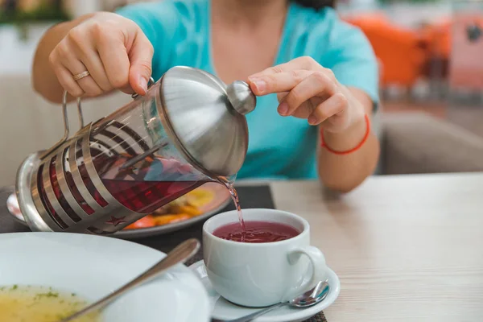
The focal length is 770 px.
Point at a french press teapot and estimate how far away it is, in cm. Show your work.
Pixel: (138, 154)
Edges: (21, 211), (254, 98)
Size in the image = √((254 - 21)² + (211 - 98)²) = 259 px
True size ≈ 22.1 cm
Distance from the camera = focal length × true size / size in the image = 770 × 22.1 / 259 = 65.7 cm
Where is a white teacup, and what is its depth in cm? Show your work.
Pixel: (261, 262)
Edges: (204, 255), (325, 266)
Size in the image = √((325 - 204)² + (266 - 255)²) = 121 px
True size ≈ 9.7 cm
Distance from the camera = focal length × true size / size in the image = 770 × 9.7 / 121 = 61.7 cm
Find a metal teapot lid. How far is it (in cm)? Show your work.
Pixel: (207, 118)
Edges: (175, 67), (237, 171)
Size in the image = √((237 - 175)² + (171 - 67)²) = 121 px
True size ≈ 9.9 cm
Distance from the camera = focal length × true size / size in the image = 770 × 9.9 / 121 = 63.0 cm
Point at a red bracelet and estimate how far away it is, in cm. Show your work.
Pixel: (352, 149)
Edges: (322, 146), (369, 132)
Size in the image = √((369 - 322)² + (146 - 132)²) = 49 px
True size ≈ 6.2 cm
Distance from the camera = focal length × true size / size in the image = 770 × 6.2 / 49 = 97.4 cm
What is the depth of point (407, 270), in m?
0.71
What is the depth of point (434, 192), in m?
0.94
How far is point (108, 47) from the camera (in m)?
0.71
